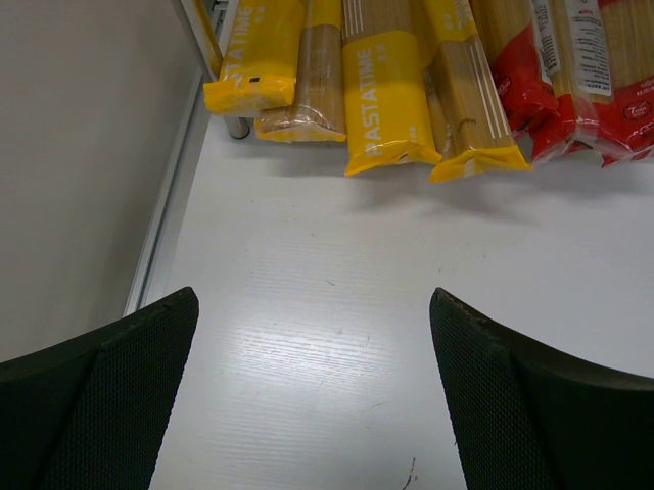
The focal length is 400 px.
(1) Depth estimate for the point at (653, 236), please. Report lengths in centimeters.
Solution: about 42.2 cm
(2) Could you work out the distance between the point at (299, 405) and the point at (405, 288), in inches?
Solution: about 6.1 in
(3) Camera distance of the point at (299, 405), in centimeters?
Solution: about 37.7 cm
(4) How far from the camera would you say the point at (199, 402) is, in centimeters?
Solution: about 38.2 cm
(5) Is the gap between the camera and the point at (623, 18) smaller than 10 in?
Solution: no
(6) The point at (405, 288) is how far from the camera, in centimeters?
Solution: about 41.2 cm
